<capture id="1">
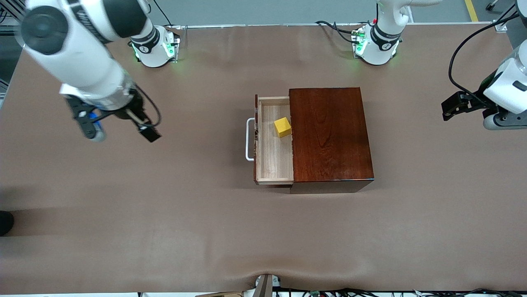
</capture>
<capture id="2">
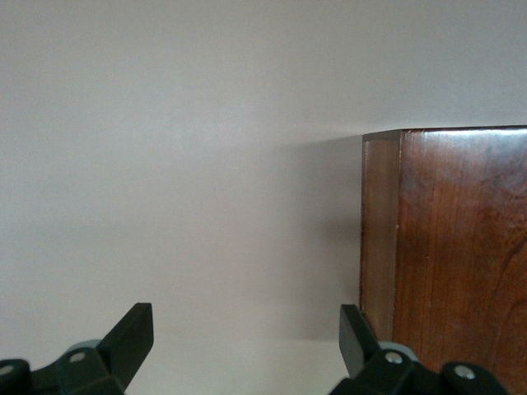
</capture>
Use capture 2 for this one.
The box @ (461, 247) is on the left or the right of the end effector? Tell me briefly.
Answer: The box @ (461, 247) lies to the gripper's right.
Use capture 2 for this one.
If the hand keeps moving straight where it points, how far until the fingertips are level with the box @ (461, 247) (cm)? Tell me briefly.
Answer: Along the tool axis, the box @ (461, 247) sits beyond the tool tip by 21.1 cm.
